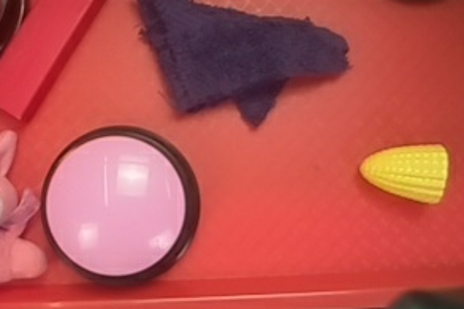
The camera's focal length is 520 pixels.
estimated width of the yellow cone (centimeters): 2.7
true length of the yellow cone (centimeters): 4.3
